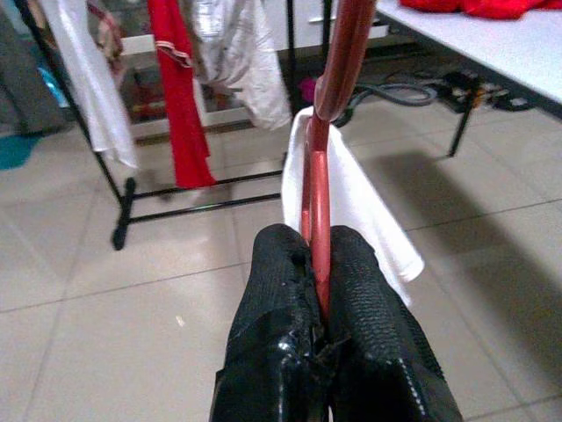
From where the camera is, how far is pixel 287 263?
0.073 m

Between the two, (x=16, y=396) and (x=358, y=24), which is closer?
(x=358, y=24)

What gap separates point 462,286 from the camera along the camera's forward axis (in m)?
1.026

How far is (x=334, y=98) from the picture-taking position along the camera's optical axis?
7.6 cm

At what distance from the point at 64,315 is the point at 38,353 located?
0.117m

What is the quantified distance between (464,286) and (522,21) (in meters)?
0.720

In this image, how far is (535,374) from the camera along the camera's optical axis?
0.849 metres

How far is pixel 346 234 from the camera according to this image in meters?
0.086

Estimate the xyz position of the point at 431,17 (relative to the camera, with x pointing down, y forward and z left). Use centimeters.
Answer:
(-31.7, 59.2, -25.8)

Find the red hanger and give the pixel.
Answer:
(327, 114)

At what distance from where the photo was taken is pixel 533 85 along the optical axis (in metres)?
0.393

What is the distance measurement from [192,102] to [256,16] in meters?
0.287

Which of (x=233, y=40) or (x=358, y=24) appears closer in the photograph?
(x=358, y=24)

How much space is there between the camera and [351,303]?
0.063 meters

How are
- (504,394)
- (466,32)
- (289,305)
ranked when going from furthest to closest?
(504,394)
(466,32)
(289,305)

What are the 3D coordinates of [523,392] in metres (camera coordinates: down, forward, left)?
(0.430, 0.828, -0.574)

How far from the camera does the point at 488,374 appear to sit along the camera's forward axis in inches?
33.70

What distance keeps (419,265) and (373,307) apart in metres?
0.116
